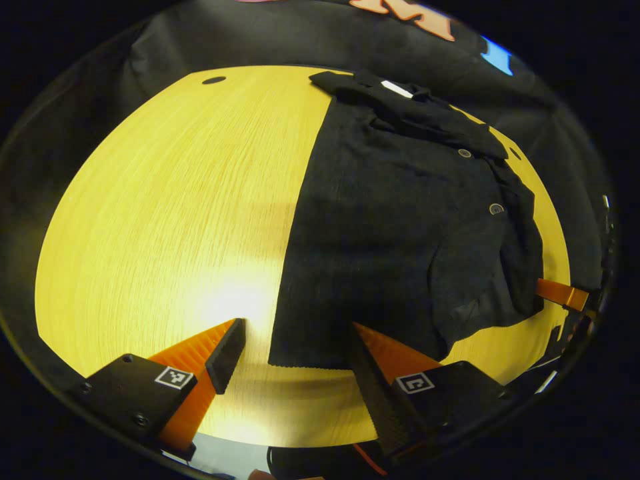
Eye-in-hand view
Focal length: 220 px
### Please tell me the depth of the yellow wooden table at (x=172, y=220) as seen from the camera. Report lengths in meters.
0.153 meters

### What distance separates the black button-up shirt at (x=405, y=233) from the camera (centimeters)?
16.3 centimeters

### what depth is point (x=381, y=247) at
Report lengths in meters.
0.158 meters

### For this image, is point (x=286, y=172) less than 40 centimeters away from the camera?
yep

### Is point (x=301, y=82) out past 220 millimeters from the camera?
yep

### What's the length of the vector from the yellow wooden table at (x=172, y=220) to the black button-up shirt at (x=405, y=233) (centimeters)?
20.1 centimeters

